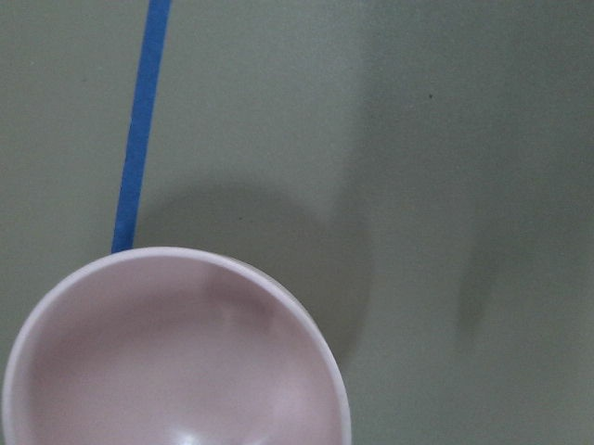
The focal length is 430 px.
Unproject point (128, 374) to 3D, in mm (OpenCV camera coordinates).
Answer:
(-72, 65, 183)

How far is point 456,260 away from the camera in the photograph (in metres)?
0.189

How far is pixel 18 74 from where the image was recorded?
0.203m

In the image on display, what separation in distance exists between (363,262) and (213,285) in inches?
2.63

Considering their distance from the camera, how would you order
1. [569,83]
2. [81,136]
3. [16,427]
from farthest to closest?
[81,136] > [569,83] > [16,427]

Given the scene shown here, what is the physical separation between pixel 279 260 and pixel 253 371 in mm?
50

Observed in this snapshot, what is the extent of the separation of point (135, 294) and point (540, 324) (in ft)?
0.567

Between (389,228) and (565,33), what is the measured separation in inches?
4.30

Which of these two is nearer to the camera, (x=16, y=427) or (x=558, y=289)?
(x=16, y=427)

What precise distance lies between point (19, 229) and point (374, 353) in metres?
0.181

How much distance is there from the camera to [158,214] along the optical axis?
0.201 metres

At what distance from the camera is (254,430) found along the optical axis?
0.617 ft

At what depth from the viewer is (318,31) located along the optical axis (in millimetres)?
188

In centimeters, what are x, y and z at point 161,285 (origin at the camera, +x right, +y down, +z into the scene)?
(-5.4, 2.6, 17.0)

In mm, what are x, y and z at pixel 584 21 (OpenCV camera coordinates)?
(120, -83, 177)

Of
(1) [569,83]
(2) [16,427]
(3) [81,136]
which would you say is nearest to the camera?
(2) [16,427]

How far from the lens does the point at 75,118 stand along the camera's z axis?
0.202 metres

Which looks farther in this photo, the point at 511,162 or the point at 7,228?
the point at 7,228

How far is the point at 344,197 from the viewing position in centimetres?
19.2

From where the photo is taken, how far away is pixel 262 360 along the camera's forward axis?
186 millimetres

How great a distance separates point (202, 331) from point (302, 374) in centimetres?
4.9

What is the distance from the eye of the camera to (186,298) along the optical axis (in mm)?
183

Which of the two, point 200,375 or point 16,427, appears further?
point 200,375
